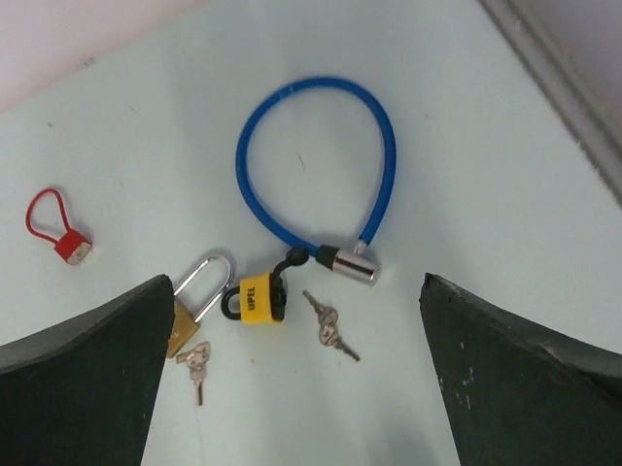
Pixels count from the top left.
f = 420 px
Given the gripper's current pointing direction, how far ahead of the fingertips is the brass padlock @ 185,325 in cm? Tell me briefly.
Around 11.5 cm to go.
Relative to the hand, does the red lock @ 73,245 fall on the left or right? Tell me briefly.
Pretty sure it's left.
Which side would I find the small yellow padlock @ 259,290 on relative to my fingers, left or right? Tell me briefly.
Left!
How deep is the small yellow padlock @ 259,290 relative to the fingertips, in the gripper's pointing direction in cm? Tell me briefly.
Roughly 12.7 cm ahead of the tips.
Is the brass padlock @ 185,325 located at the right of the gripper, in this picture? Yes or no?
No
